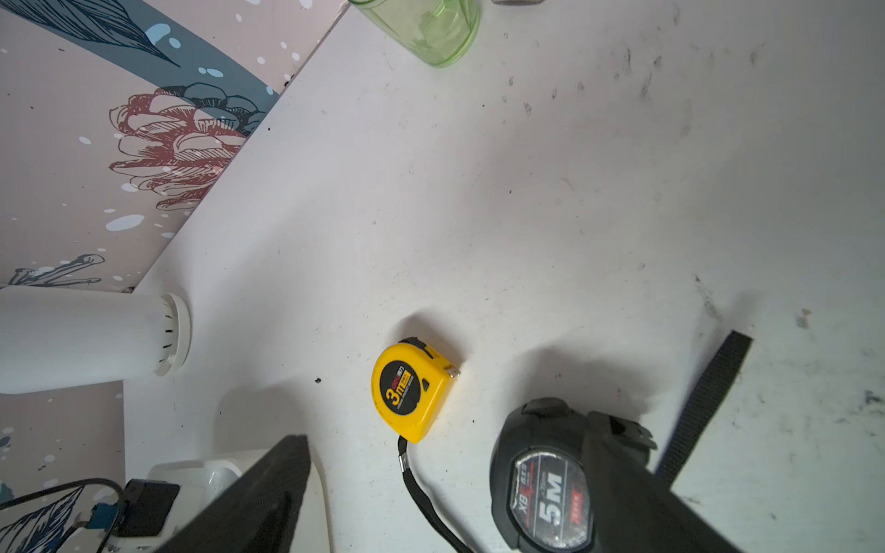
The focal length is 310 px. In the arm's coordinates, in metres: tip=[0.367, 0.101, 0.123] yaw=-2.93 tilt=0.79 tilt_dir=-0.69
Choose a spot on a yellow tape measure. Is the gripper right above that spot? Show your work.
Yellow tape measure: pixel (410, 387)
Going straight down, the gripper lands at: (543, 384)
Error right in the image: about -0.084 m
Error up in the image: about -0.007 m
Image right, in the arm's axes = (cos(yaw), sin(yaw)) = (cos(-2.93), sin(-2.93)) = (-0.978, -0.210)
Image up, in the arm's axes = (-sin(yaw), cos(yaw)) = (0.210, -0.978)
Move = error right * image right + error up * image up = -0.084 * (-0.978, -0.210) + (-0.007) * (0.210, -0.978) = (0.081, 0.024) m
Goal = tip + move = (0.367, 0.101) + (0.081, 0.024) = (0.448, 0.125) m
Length of the move = sqrt(0.081^2 + 0.024^2) = 0.084 m
Lined up (within 0.02 m)? 0.084 >= 0.02, so no
